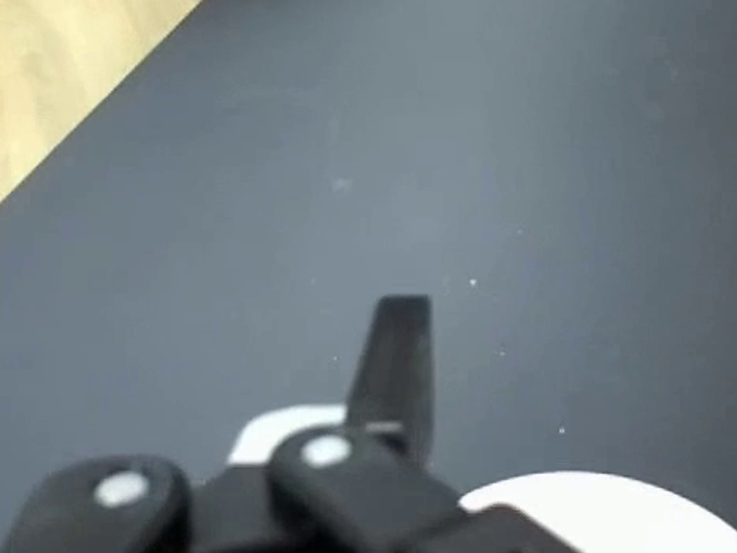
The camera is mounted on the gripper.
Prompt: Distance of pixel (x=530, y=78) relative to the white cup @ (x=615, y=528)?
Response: 29.6 cm

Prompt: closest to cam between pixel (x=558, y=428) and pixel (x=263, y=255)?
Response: pixel (x=558, y=428)

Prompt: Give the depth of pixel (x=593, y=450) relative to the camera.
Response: 36.1 cm

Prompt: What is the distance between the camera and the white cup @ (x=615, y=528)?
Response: 22.0 cm

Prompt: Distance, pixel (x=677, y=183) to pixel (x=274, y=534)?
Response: 34.7 cm

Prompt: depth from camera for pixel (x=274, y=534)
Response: 11.6 cm

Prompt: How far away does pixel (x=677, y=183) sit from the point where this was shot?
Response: 43.3 cm

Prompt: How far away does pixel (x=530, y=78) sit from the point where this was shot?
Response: 48.4 cm

